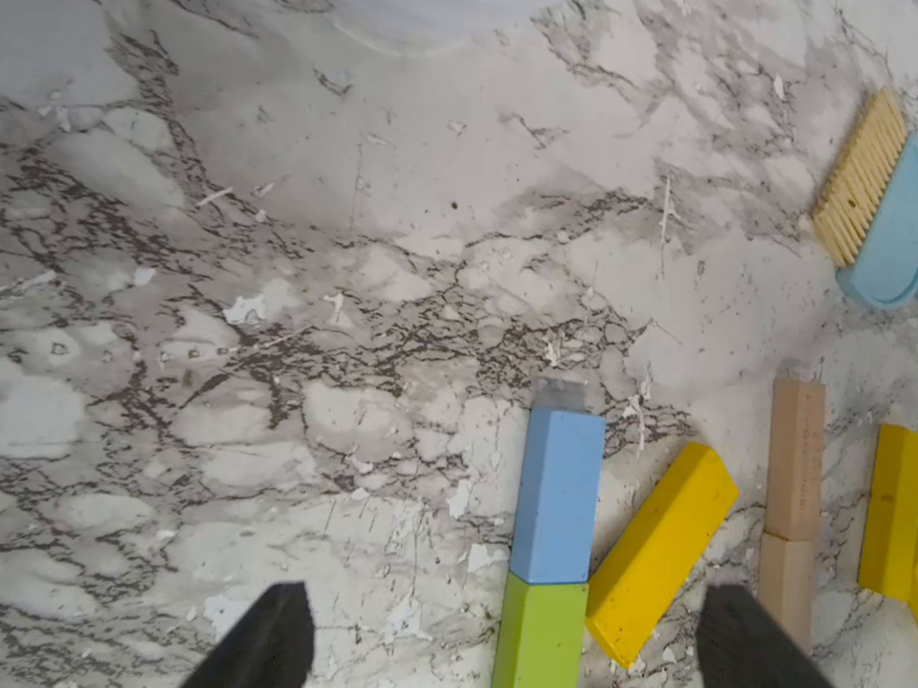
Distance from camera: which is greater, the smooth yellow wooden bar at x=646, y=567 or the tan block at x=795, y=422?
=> The tan block
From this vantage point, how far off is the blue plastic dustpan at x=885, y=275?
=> 38.2 centimeters
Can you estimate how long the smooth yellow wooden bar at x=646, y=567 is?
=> 9.2 centimeters
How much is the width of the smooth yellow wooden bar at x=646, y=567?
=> 3.3 centimeters
